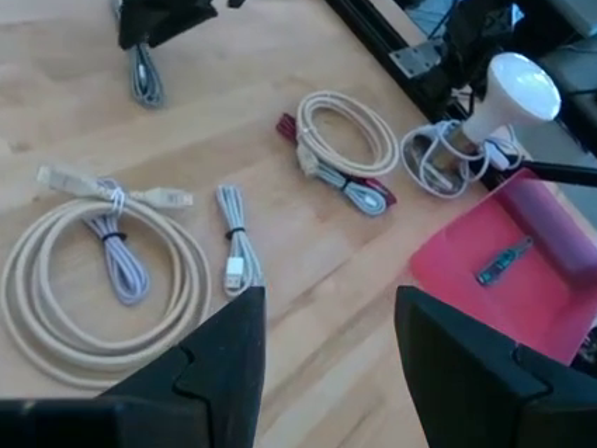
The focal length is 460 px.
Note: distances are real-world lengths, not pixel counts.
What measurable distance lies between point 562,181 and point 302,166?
372mm

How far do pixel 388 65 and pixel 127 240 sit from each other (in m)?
0.511

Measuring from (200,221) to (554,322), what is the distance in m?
0.466

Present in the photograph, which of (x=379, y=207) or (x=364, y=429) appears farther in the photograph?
(x=379, y=207)

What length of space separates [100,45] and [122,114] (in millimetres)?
92

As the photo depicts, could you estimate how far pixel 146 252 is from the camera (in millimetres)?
382

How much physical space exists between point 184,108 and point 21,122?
0.157 metres

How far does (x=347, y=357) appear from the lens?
428 mm

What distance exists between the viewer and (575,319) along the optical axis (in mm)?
553

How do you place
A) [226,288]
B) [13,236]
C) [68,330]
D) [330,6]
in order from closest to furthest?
[68,330] < [13,236] < [226,288] < [330,6]

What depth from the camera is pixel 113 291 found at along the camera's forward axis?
13.94 inches

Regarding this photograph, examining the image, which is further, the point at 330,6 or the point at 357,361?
the point at 330,6

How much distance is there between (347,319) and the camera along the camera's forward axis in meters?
0.449

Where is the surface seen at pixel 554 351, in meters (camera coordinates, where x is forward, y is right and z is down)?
(0.500, 0.279, 0.140)

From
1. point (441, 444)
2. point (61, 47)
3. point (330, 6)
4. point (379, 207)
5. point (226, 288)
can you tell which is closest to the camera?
point (441, 444)

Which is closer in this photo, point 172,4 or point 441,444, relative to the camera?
point 441,444

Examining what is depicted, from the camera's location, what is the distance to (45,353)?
310mm

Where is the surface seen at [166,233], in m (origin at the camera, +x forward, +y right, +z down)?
(0.377, -0.110, 0.008)

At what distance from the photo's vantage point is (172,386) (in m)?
0.060

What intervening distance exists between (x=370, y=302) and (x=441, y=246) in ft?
0.315

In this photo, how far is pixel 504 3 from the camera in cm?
57.2

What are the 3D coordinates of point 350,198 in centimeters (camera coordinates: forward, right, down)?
(52.6, 5.9, -2.9)

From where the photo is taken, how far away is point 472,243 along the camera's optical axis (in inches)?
23.40
